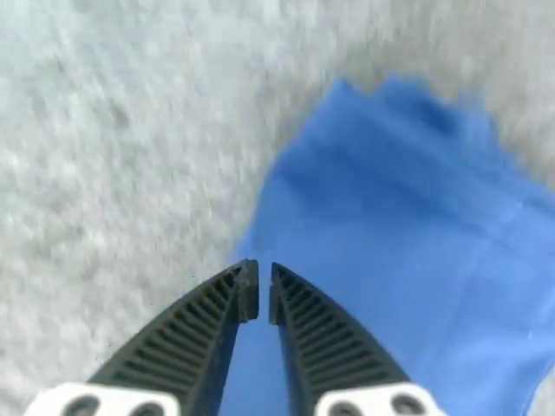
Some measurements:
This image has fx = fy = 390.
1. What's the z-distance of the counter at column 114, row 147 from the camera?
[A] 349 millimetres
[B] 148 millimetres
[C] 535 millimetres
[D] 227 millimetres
B
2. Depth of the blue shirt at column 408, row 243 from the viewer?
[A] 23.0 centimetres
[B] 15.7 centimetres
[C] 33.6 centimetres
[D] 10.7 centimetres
B
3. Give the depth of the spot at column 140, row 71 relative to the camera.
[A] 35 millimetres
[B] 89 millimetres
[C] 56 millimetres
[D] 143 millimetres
D
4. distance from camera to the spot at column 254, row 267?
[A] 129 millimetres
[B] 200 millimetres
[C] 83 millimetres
A
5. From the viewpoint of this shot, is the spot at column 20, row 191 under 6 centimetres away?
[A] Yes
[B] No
B
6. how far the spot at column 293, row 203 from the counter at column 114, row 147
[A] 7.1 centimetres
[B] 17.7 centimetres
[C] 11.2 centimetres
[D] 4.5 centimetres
A
